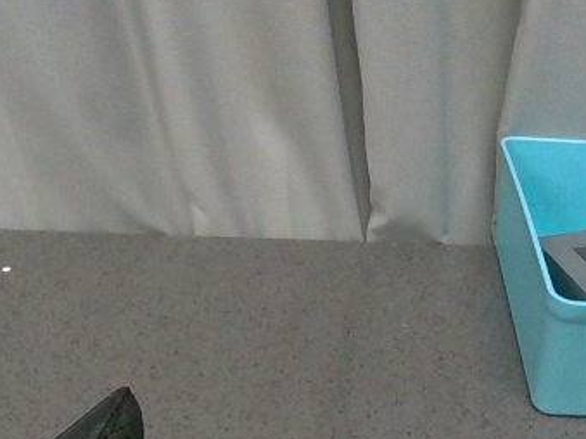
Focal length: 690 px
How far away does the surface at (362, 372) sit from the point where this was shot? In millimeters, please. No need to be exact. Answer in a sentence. The distance between the camera and the surface at (362, 372) comes out to 488 millimetres.
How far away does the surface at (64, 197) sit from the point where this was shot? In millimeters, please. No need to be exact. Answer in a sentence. The distance between the camera and the surface at (64, 197) comes out to 658 millimetres.
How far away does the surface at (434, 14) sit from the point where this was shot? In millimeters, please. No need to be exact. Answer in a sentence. The distance between the camera and the surface at (434, 14) comes out to 532 millimetres.
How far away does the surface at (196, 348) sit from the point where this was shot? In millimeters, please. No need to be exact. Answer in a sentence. The distance between the camera and the surface at (196, 348) comes out to 518 millimetres.
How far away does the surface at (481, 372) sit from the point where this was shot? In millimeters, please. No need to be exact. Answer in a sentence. The distance between the camera and the surface at (481, 372) comes out to 483 millimetres.
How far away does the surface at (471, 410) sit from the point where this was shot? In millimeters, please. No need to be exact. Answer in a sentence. The distance between the camera and the surface at (471, 410) comes out to 450 millimetres.
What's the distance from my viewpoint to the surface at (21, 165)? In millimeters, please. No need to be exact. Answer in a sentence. The range from the camera to the surface at (21, 165) is 647 millimetres.
